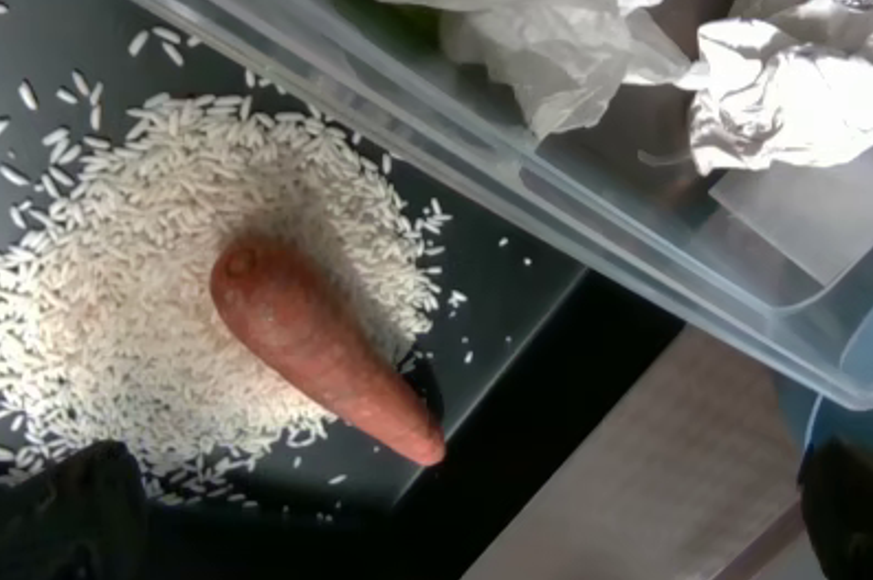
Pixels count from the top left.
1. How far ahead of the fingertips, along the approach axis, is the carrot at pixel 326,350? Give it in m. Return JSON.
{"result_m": 0.088}
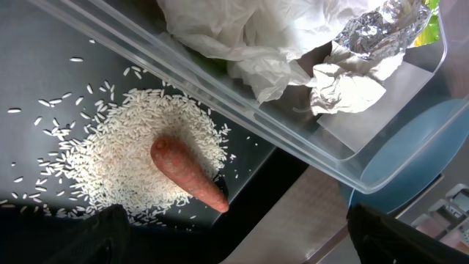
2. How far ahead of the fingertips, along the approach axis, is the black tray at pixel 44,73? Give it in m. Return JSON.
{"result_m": 0.075}
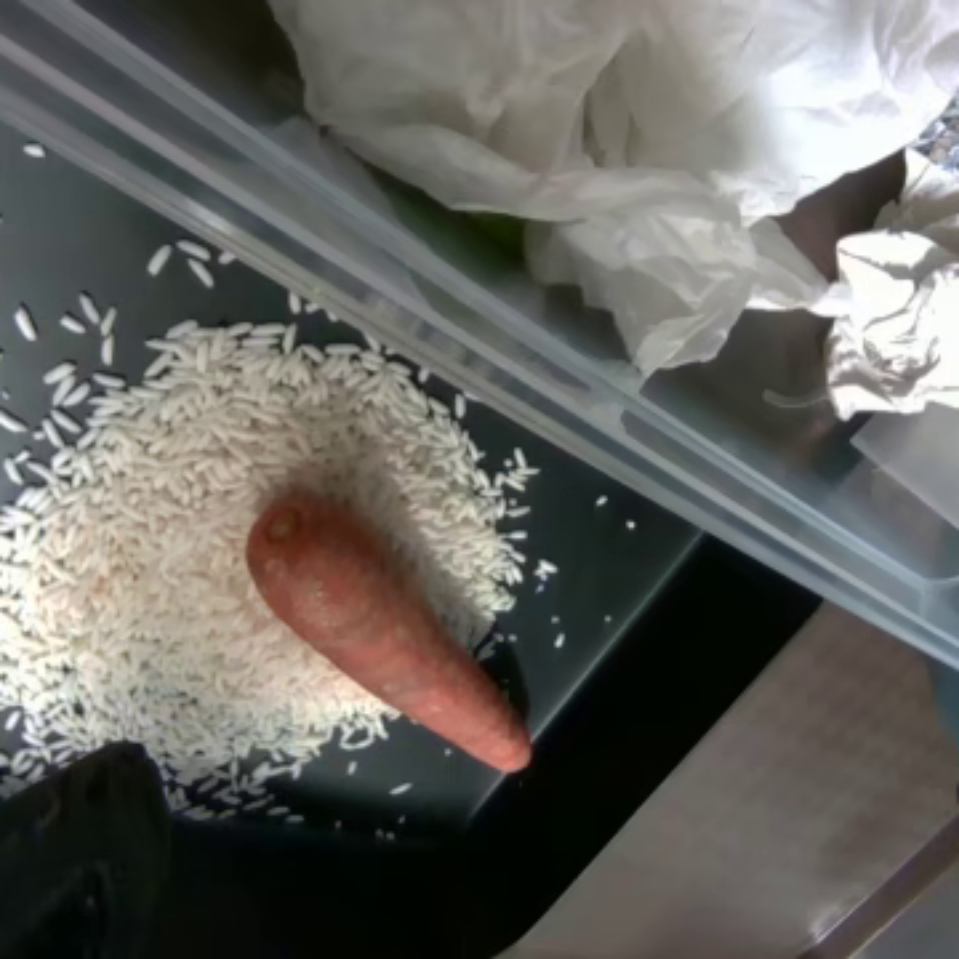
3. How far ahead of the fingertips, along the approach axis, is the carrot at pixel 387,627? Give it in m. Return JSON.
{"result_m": 0.088}
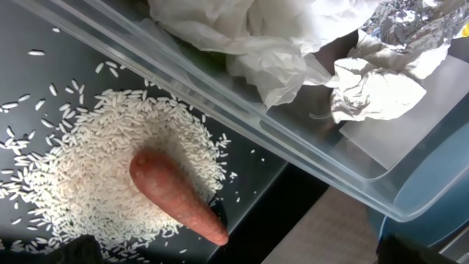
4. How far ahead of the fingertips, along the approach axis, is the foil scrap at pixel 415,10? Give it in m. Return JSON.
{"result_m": 0.092}
